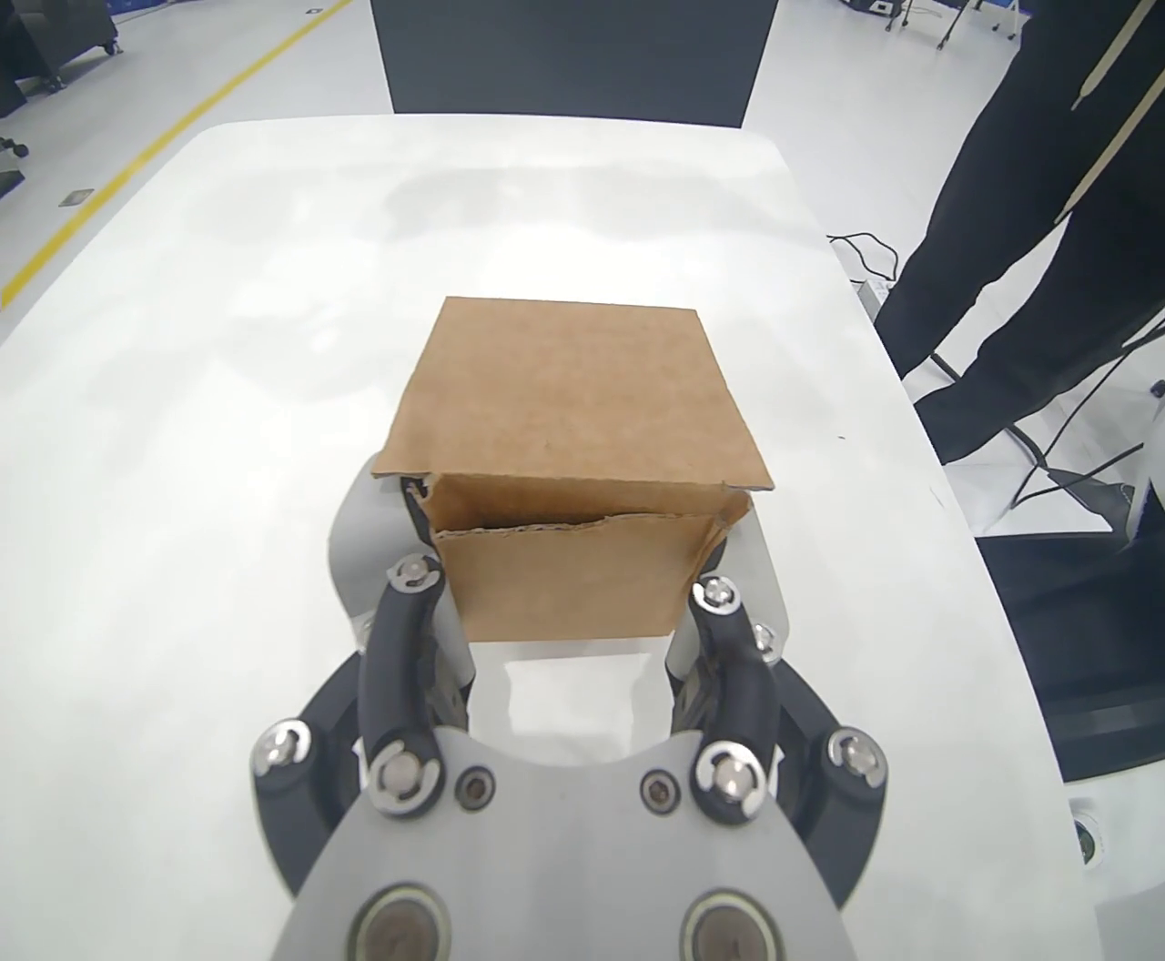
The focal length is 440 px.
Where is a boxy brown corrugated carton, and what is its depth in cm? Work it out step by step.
Pixel: (584, 449)
Opposite edges: (373, 465), (770, 483)
Apparent size = sqrt((770 - 373)**2 + (483 - 465)**2) = 397 px
Physical size ~ 8.1 cm
Depth = focal length * physical size / apparent size = 440 * 8.1 / 397 = 9.0 cm
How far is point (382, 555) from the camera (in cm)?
9.0
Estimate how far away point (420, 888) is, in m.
0.048
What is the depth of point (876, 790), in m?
0.064
